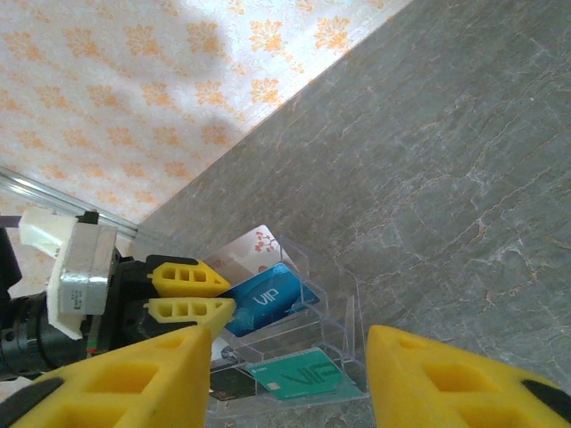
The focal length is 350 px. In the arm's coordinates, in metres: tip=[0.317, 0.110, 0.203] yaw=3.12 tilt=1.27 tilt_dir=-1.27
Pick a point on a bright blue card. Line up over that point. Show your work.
Bright blue card: pixel (267, 301)
Where the gripper would land: (527, 419)
Offset right in the image ≈ -0.133 m
Offset up in the image ≈ 0.088 m
Image right, in the arm's axes = (cos(yaw), sin(yaw)) = (cos(3.12), sin(3.12)) = (-1.000, 0.022)
Image up, in the arm's axes = (-sin(yaw), cos(yaw)) = (-0.022, -1.000)
Move = offset right × image right + offset up × image up = -0.133 × (-1.000, 0.022) + 0.088 × (-0.022, -1.000) = (0.131, -0.091) m
Goal = tip + move = (0.317, 0.110) + (0.131, -0.091) = (0.448, 0.019) m
Distance to move = √(0.131² + (-0.091)²) = 0.160 m
Lined up already (within 0.02 m)? 0.160 ≥ 0.02, so no
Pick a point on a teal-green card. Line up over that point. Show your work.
Teal-green card: pixel (298, 374)
Where the gripper would land: (527, 419)
Offset right in the image ≈ -0.142 m
Offset up in the image ≈ 0.042 m
Image right, in the arm's axes = (cos(yaw), sin(yaw)) = (cos(3.12), sin(3.12)) = (-1.000, 0.022)
Image up, in the arm's axes = (-sin(yaw), cos(yaw)) = (-0.022, -1.000)
Move = offset right × image right + offset up × image up = -0.142 × (-1.000, 0.022) + 0.042 × (-0.022, -1.000) = (0.141, -0.045) m
Goal = tip + move = (0.317, 0.110) + (0.141, -0.045) = (0.458, 0.065) m
Distance to move = √(0.141² + (-0.045)²) = 0.148 m
Lined up already (within 0.02 m)? 0.148 ≥ 0.02, so no
